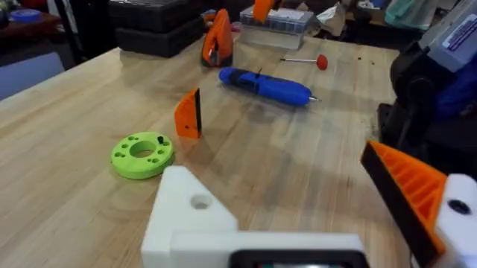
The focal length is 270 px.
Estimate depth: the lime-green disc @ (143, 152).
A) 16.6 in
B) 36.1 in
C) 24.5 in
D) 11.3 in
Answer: A) 16.6 in
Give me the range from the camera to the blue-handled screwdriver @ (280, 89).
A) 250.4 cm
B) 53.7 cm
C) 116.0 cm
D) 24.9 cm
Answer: B) 53.7 cm
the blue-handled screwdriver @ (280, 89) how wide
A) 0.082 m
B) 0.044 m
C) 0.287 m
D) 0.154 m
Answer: B) 0.044 m
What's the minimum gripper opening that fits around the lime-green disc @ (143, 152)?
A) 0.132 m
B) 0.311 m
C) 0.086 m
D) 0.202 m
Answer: C) 0.086 m
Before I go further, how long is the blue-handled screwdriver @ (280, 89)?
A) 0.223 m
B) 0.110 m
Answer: A) 0.223 m
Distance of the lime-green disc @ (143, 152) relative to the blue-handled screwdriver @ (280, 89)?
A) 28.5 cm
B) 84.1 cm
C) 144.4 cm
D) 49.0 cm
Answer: A) 28.5 cm
